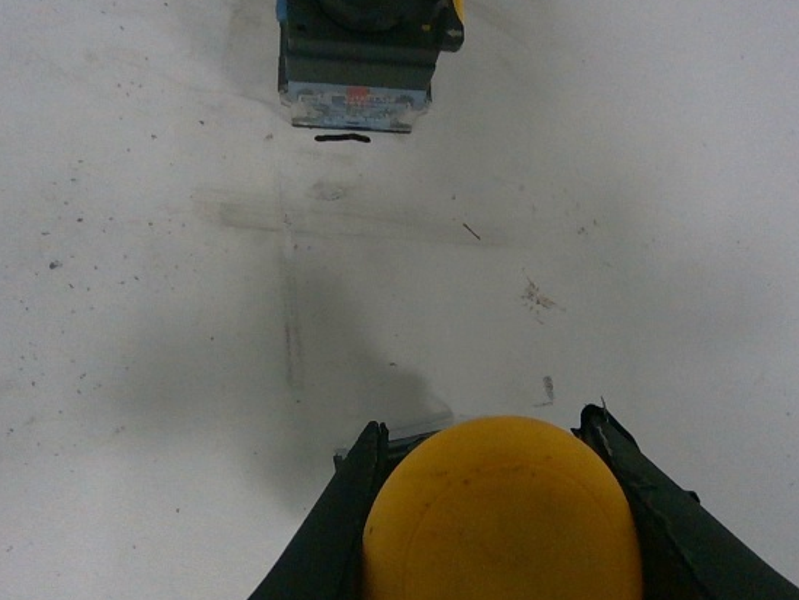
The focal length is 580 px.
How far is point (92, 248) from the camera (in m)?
0.140
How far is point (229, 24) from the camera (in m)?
0.153
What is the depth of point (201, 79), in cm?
15.0
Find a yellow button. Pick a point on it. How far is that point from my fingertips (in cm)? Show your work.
Where the fingertips would meet: at (459, 429), depth: about 10.0 cm
Yellow button: at (502, 533), depth: about 7.0 cm
Forward = object depth - fingertip depth = 7.0 - 10.0 = -3.0 cm
Right of the fingertips: about 0.3 cm
Down from the fingertips: about 0.6 cm
Total distance = sqrt(forward^2 + right^2 + down^2) = sqrt((-3.0)^2 + 0.3^2 + 0.6^2) = 3.1 cm
